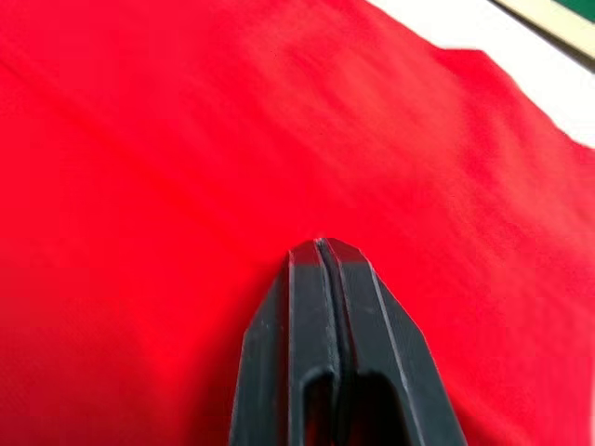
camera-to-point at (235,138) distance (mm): 109
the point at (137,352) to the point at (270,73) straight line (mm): 97
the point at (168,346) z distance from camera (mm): 78
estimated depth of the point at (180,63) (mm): 118
